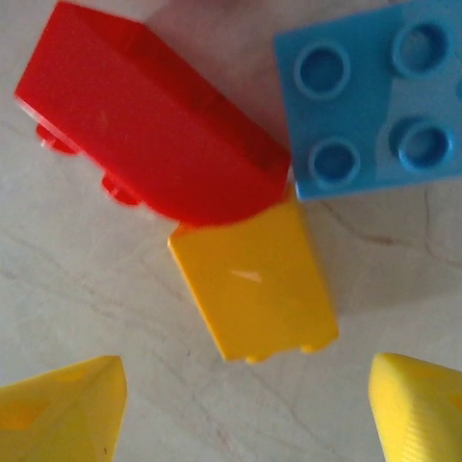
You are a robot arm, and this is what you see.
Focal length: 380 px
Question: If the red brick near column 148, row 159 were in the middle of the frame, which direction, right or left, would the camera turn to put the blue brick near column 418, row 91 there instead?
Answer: right

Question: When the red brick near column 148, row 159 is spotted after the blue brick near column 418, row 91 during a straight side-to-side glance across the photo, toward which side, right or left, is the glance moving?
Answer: left

